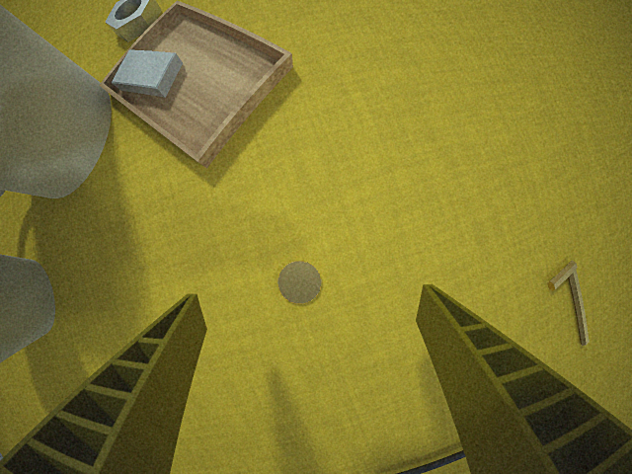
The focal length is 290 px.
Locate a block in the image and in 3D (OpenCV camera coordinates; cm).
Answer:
[147, 72], at (-9.0, -8.8, 12.2)

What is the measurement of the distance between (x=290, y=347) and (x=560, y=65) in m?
0.28

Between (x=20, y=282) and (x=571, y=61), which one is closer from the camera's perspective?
(x=20, y=282)

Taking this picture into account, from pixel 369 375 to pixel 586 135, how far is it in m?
0.23

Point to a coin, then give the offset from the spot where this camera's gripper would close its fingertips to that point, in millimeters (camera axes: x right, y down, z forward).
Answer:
(299,282), offset (-6, -2, 45)

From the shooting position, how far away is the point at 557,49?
14.4 centimetres

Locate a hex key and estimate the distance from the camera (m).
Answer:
[575,295], 0.137 m

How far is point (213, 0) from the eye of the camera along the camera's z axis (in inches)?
5.47

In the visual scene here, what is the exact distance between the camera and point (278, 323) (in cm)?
13.7

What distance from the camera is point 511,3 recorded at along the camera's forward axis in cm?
14.4

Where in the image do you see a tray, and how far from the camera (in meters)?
[204, 79], 0.135 meters

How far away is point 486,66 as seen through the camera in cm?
14.2

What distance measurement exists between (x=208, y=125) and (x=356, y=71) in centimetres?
8.3

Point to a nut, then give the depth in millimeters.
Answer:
(134,21), 123 millimeters

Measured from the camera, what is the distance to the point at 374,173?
5.48 inches

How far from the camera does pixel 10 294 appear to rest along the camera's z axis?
0.09m

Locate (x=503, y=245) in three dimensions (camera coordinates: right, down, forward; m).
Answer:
(0.104, 0.005, 0.140)

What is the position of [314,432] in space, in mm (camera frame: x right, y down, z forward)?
(-1, 107, 136)

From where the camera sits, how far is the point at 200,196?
0.450 feet
